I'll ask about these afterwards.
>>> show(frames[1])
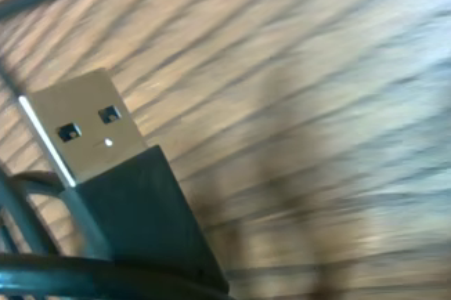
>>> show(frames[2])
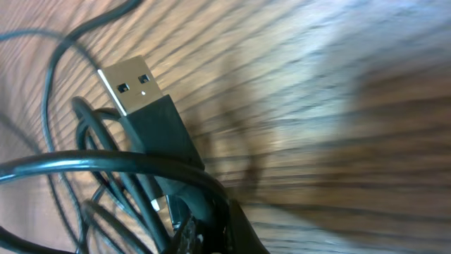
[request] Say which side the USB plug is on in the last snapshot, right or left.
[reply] Left
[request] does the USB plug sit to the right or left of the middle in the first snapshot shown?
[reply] Left
